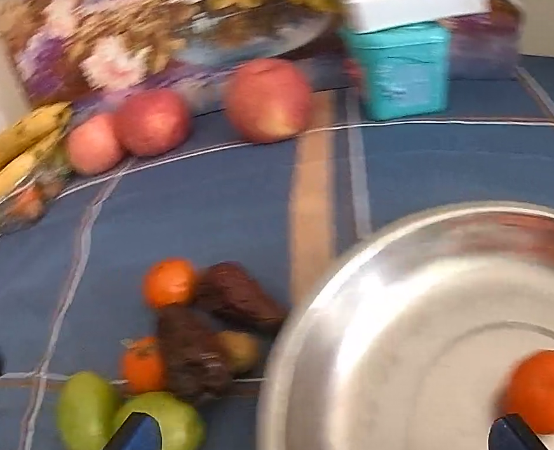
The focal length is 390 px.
> As seen in the photo, which lies farther from the camera: the surface at [154, 172] or the surface at [426, 181]?
(a) the surface at [154, 172]
(b) the surface at [426, 181]
a
> Range to the surface at [178, 2]?
(a) 35 centimetres
(b) 19 centimetres
(c) 6 centimetres
(d) 11 centimetres
a
> what is distance of the surface at [335, 367] to the camera
(a) 39 centimetres
(b) 18 centimetres
b
> From the viewpoint of this shot, is the surface at [171, 341] under 7.9 centimetres away?
(a) Yes
(b) No
b
> Could you estimate how far the surface at [340, 368] is from the camera?
(a) 31 centimetres
(b) 6 centimetres
(c) 10 centimetres
(d) 18 centimetres
d
